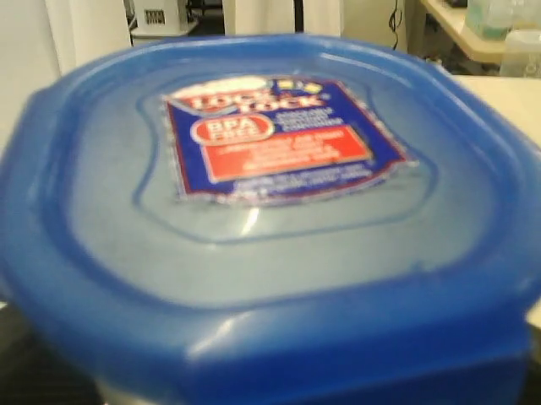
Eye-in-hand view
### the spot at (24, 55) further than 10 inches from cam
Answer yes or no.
yes

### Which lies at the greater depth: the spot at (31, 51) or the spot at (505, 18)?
the spot at (505, 18)

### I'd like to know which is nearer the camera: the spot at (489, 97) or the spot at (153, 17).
the spot at (489, 97)

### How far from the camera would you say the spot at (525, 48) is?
27.7 inches

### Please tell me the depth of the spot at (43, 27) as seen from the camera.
21.1 inches

